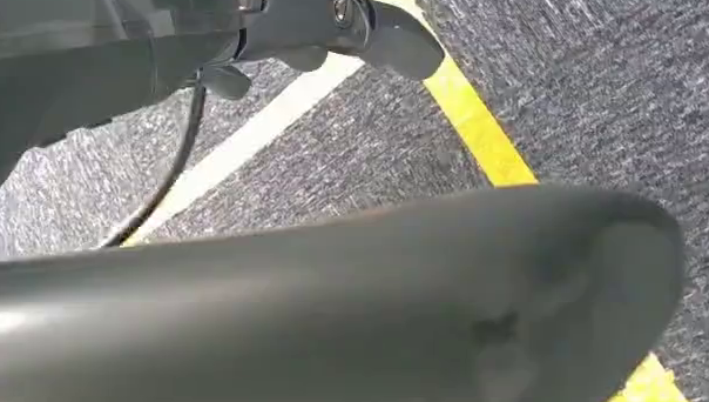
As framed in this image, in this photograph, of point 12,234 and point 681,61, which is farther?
point 12,234

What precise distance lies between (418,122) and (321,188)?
0.485 feet

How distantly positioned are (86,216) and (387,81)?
0.532 metres

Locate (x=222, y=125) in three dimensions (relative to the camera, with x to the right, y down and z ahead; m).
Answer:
(-0.185, -0.105, 0.685)

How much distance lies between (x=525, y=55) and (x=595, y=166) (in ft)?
0.456

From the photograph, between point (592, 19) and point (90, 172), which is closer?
point (592, 19)

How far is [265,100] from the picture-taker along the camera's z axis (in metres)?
0.657

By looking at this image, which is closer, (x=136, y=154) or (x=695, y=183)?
(x=695, y=183)

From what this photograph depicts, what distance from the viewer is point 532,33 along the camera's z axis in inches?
21.78

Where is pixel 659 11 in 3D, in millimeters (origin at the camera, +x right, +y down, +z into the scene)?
(298, -187, 517)

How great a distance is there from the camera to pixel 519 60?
0.562 metres

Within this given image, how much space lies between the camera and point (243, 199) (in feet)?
2.238

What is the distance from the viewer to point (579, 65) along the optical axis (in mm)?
544

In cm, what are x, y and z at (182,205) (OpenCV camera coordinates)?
(-25.1, 0.6, 71.2)

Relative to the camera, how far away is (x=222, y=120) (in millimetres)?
684

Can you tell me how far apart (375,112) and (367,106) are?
1.2 centimetres

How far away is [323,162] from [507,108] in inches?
8.94

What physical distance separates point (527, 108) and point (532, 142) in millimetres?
37

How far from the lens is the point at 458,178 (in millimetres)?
596

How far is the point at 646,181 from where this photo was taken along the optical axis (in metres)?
0.542

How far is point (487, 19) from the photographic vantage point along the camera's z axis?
0.565 metres
